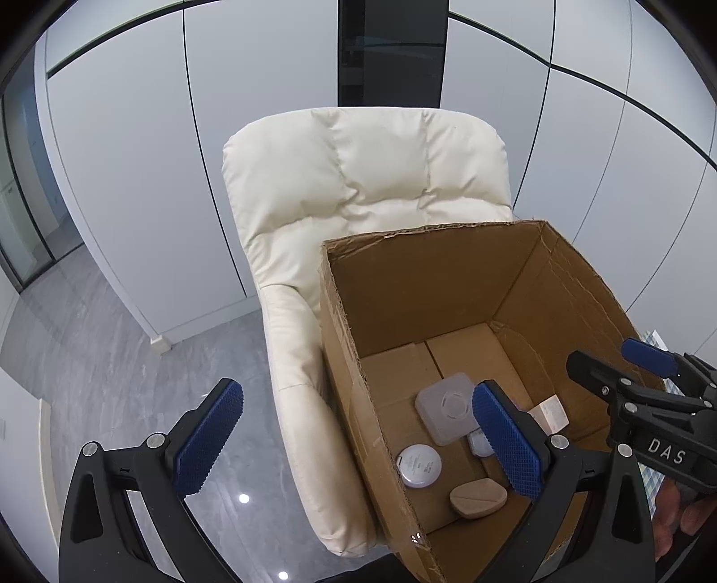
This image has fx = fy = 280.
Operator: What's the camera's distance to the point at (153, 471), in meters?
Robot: 0.047 meters
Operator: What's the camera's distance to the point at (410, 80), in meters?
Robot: 0.615 meters
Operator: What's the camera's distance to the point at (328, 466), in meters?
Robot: 0.206 meters
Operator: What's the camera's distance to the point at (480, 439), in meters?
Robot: 0.300 meters
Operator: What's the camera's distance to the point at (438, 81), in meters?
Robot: 0.647 meters
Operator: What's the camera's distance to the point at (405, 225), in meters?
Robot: 0.461 meters
